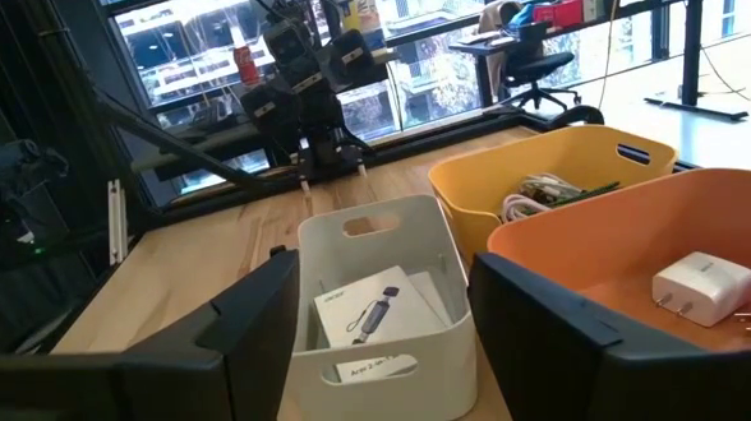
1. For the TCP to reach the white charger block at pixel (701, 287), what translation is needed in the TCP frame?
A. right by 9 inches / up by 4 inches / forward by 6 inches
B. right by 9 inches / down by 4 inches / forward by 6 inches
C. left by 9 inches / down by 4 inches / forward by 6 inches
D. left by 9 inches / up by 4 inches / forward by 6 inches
B. right by 9 inches / down by 4 inches / forward by 6 inches
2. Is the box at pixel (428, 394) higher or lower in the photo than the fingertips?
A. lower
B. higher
A. lower
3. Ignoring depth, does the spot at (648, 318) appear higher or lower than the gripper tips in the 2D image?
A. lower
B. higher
A. lower
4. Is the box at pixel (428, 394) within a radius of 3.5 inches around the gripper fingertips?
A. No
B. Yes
A. No
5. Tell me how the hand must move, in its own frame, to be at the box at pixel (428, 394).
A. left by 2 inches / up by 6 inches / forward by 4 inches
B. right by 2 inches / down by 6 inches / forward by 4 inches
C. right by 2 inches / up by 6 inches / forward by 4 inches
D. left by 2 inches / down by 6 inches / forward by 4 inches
B. right by 2 inches / down by 6 inches / forward by 4 inches
